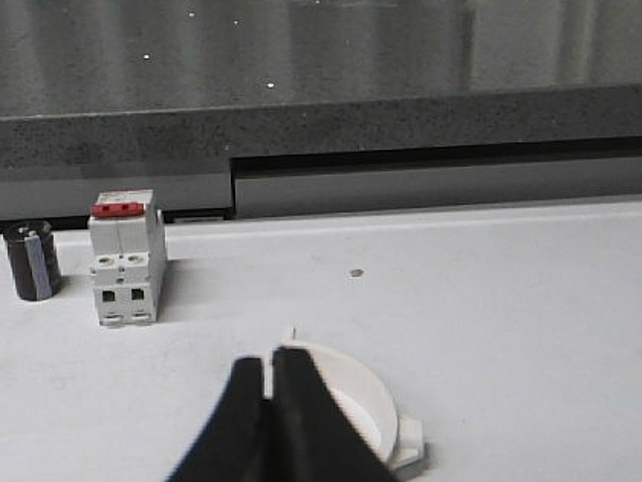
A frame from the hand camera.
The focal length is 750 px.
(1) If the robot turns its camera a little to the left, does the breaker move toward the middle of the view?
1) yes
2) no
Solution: 1
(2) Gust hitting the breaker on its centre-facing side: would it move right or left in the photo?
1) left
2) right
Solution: 1
